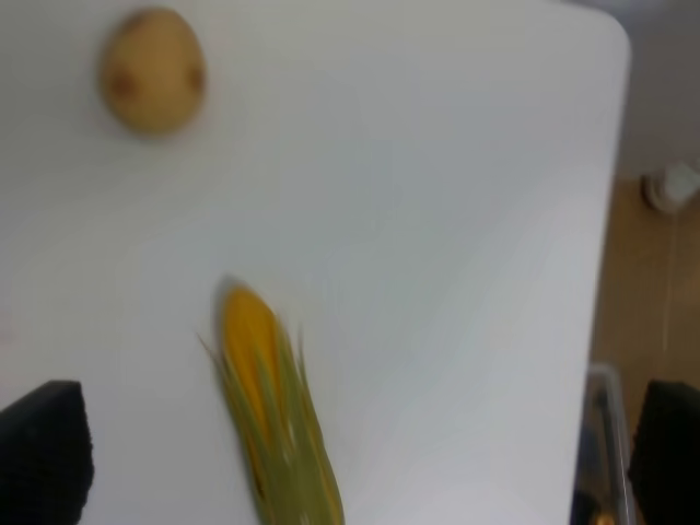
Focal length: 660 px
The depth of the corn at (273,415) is 390 mm.
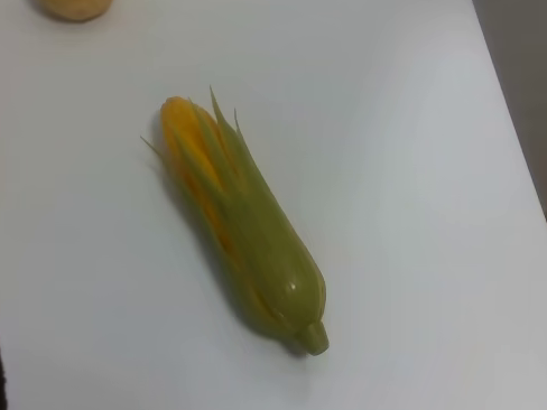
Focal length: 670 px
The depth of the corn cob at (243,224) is 383 mm.
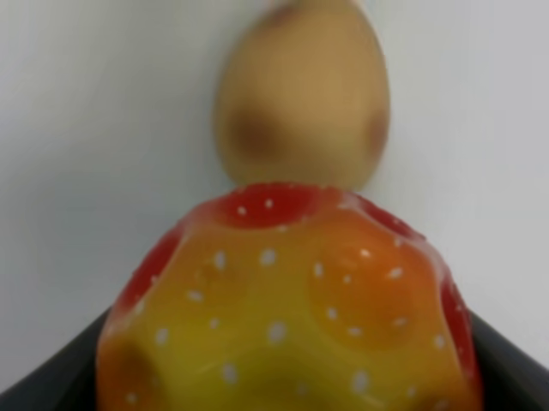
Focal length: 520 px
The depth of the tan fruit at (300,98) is 156 mm.
